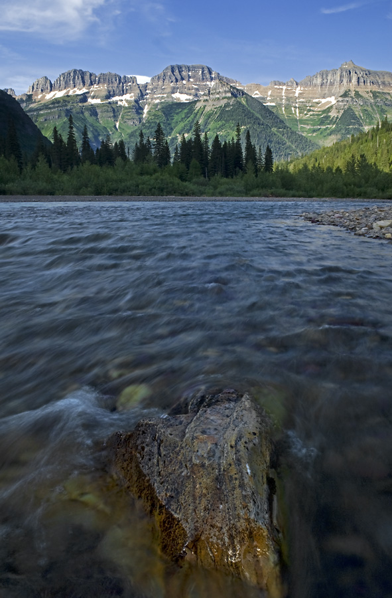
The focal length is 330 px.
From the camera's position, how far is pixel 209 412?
284 cm

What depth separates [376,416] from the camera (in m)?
3.22

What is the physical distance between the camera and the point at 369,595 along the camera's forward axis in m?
1.79

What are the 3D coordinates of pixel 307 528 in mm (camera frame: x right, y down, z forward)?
(735, 1511, 2154)

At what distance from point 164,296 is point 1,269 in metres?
5.85

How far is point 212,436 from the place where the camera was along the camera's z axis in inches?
95.3

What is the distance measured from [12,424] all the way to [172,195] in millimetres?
53900

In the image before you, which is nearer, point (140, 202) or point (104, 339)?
point (104, 339)

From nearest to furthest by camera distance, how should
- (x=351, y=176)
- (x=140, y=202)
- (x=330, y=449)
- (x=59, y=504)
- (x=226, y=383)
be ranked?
(x=59, y=504), (x=330, y=449), (x=226, y=383), (x=140, y=202), (x=351, y=176)

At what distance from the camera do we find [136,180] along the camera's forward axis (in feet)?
178

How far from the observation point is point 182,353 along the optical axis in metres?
4.68

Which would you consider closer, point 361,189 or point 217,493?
point 217,493

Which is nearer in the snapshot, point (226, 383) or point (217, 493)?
point (217, 493)

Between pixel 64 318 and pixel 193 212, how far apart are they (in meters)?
23.4

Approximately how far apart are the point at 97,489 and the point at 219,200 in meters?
49.5

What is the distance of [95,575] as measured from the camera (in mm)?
1894

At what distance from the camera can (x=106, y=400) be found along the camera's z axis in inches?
141

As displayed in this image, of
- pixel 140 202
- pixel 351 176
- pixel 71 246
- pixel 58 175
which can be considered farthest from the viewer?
pixel 351 176

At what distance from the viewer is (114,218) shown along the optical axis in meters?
22.4

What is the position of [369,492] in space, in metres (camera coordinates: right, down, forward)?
(1.28, 1.43, 2.42)

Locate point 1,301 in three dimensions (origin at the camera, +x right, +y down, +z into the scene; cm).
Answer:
(-413, 5, 694)

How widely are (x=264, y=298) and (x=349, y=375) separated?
303 centimetres

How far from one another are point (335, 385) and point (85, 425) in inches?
108
